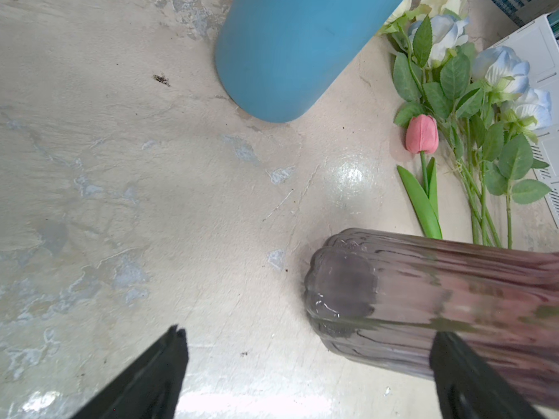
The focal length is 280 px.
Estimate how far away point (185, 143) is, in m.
0.223
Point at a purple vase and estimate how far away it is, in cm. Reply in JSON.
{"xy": [555, 309], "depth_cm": 10.5}
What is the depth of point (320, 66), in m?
0.184
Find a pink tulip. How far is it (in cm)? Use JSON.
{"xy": [421, 132], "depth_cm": 31.9}
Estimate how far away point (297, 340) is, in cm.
23.7
